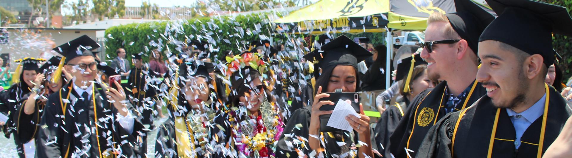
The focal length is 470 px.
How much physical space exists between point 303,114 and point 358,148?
503 millimetres

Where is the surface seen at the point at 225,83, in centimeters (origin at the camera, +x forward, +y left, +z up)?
(455, 58, -4)

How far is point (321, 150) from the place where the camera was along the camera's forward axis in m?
3.00

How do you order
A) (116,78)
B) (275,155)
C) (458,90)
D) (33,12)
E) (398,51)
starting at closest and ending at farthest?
(458,90)
(275,155)
(116,78)
(398,51)
(33,12)

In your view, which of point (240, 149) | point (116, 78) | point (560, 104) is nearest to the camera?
point (560, 104)

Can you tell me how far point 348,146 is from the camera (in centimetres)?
310

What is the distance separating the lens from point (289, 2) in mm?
7793

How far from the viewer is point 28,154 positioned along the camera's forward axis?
559 cm

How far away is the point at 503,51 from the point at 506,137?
1.12ft

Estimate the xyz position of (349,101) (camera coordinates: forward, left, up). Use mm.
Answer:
(2812, -381, -137)

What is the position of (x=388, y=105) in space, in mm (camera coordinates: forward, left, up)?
(6891, -1508, -383)

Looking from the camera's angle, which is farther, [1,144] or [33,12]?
[33,12]

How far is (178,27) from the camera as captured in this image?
868 cm

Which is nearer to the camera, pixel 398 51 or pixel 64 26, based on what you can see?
pixel 398 51

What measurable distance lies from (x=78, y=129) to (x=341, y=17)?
16.4 ft

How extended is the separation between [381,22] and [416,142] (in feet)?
18.2

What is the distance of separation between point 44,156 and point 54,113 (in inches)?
16.5

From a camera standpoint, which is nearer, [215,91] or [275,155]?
[275,155]

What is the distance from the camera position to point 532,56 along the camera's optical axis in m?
1.80

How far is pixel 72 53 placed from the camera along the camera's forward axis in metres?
4.45

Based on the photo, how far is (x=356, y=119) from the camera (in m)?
2.72

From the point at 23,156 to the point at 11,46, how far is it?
1327 cm

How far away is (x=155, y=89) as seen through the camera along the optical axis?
10.3 m
